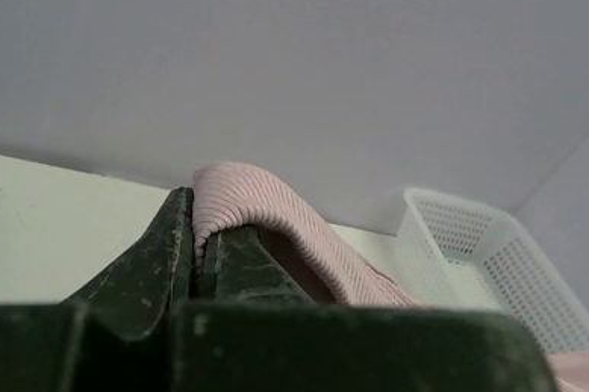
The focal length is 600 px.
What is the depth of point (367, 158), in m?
0.909
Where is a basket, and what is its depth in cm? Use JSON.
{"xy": [467, 255], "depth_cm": 105.6}
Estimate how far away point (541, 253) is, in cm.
97.9
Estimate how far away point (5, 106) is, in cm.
74.7
